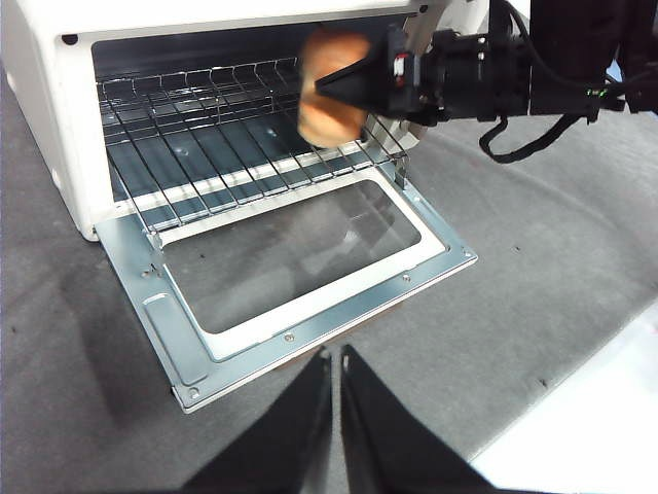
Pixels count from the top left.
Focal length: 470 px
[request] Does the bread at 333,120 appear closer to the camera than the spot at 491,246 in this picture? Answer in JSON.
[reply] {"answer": true}
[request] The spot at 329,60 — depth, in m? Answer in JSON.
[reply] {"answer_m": 0.377}
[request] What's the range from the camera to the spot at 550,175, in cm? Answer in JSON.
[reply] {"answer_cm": 63.1}
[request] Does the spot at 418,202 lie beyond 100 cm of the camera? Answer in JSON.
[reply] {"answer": false}
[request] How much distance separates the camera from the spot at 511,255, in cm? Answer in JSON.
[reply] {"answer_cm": 52.0}
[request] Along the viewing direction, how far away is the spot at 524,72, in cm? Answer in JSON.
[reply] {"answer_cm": 31.4}
